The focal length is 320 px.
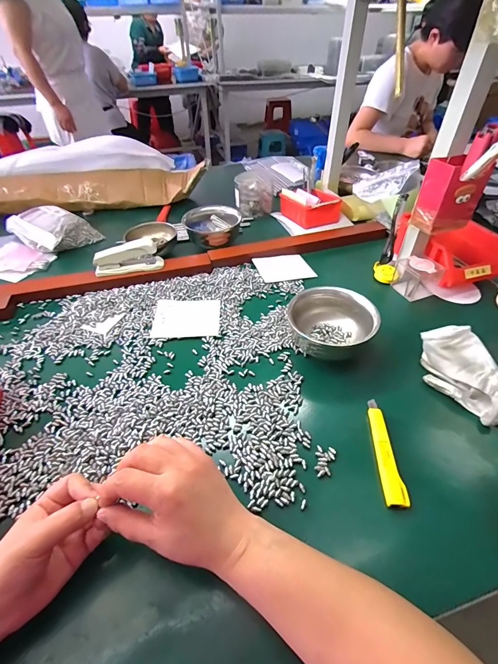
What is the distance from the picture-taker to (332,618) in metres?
0.233

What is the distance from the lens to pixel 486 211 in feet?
2.547

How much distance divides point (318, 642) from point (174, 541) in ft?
0.408

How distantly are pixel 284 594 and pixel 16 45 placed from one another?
8.154 ft

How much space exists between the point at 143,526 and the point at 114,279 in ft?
1.554

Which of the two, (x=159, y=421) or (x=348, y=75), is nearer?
(x=159, y=421)

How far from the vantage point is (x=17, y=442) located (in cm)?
38.9

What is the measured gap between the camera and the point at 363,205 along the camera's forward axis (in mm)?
771

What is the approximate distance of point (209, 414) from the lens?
41.3cm

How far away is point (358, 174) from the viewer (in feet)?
3.065

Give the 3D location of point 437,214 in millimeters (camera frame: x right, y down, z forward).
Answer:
(281, -175, 481)

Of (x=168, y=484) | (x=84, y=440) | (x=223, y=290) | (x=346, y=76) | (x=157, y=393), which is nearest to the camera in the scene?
(x=168, y=484)

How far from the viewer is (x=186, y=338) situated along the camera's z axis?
20.32 inches

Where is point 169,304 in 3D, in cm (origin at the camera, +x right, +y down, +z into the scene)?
(-14.0, -4.9, 57.3)

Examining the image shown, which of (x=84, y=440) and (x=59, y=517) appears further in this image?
(x=84, y=440)

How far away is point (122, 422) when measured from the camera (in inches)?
15.89

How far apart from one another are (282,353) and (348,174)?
70.8 centimetres

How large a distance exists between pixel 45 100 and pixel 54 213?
5.578 feet

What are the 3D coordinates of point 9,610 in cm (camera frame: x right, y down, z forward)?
(-18.1, 21.0, 24.3)

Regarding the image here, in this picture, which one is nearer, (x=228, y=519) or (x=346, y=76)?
(x=228, y=519)

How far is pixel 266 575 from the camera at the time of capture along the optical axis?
0.812ft

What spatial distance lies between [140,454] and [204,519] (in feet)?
0.239

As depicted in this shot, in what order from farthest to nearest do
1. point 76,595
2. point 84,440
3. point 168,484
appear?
1. point 84,440
2. point 76,595
3. point 168,484
